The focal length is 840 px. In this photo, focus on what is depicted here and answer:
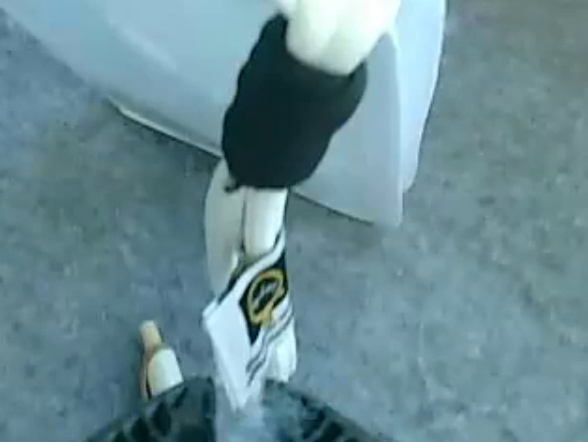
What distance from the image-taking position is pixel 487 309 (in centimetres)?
30.4

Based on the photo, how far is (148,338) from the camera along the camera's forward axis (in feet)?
0.872

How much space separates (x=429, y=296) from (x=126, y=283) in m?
0.107

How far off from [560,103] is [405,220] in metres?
0.117

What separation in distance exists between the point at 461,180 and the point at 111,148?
0.142m

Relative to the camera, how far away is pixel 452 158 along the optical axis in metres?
0.356

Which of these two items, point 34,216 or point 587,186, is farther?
point 587,186

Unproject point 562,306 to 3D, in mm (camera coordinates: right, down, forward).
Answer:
(99, 31, 312)

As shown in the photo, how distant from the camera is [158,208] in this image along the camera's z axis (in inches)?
12.13

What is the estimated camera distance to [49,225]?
0.967ft

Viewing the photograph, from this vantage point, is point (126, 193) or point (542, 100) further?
point (542, 100)

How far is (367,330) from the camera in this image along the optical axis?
0.948 ft

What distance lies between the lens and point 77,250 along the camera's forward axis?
289 millimetres

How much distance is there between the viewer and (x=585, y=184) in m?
0.360

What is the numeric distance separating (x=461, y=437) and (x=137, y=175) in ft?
0.492

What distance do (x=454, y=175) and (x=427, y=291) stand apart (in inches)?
2.55

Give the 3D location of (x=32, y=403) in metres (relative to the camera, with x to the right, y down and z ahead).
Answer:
(-0.078, 0.054, 0.249)

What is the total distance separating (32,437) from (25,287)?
54mm

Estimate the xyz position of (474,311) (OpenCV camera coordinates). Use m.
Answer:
(0.065, 0.033, 0.302)

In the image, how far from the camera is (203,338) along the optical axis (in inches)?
10.85
